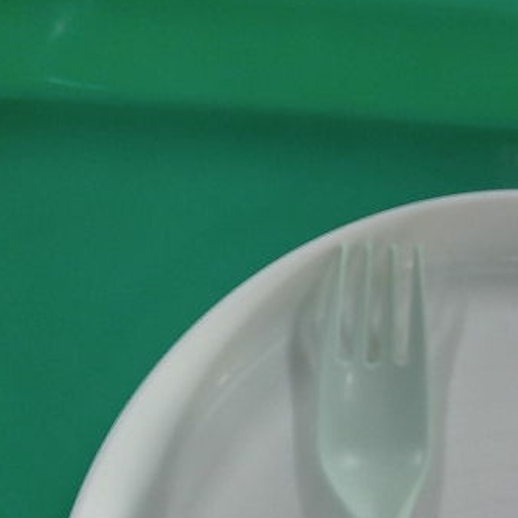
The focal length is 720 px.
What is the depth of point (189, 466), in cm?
15.4
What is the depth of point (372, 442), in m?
0.153
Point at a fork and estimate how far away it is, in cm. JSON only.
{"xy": [374, 376], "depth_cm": 15.2}
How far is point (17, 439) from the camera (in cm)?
16.1
